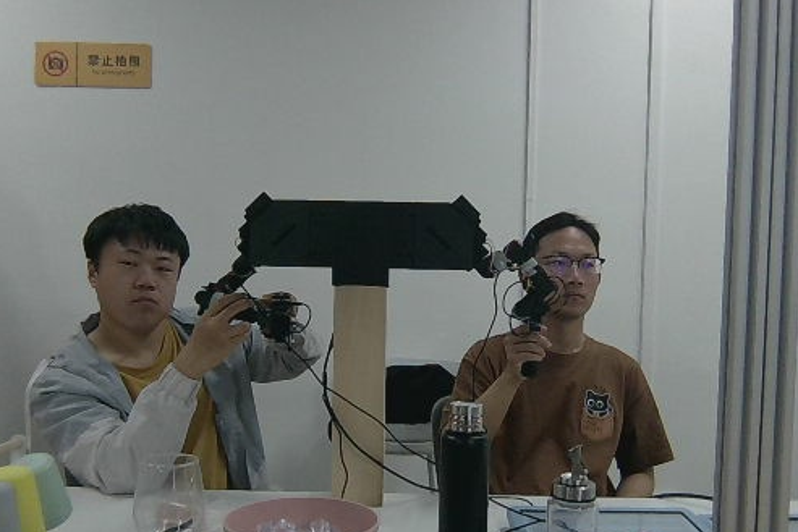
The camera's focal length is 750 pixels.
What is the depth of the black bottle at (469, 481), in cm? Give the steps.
Physical size ≈ 6.8 cm
Edges: (439, 481), (488, 481)
Size in the image = 488 - 439 = 49 px
Depth = focal length × physical size / size in the image = 750 × 6.8 / 49 = 104.1 cm
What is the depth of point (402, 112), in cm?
255.2
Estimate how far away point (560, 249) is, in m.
1.668
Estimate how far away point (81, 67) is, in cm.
249.2
